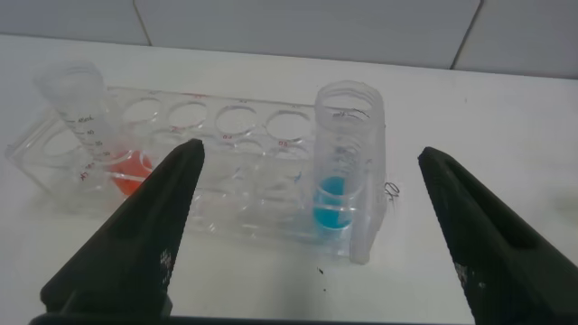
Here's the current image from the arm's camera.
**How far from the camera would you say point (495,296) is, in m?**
Around 0.075 m.

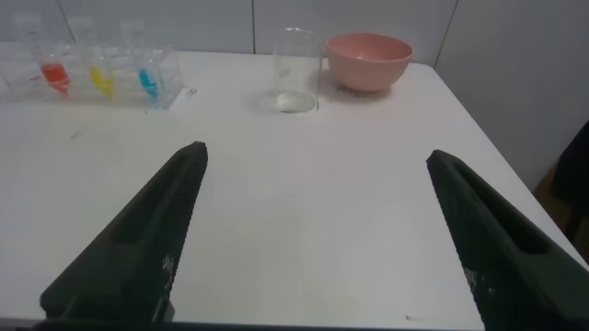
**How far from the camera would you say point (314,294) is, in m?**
Around 0.248 m.

